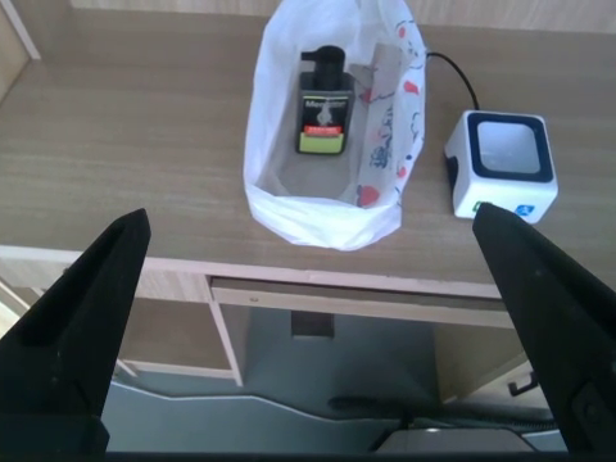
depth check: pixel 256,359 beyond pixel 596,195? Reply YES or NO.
YES

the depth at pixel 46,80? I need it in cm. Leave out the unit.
56.7

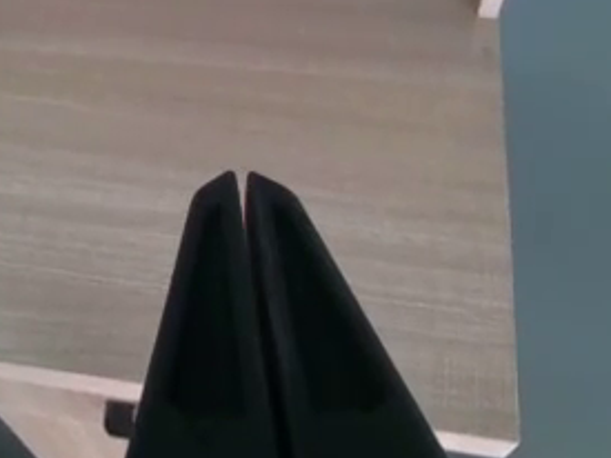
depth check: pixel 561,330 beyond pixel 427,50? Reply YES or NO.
YES

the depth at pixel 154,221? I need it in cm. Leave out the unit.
46.9

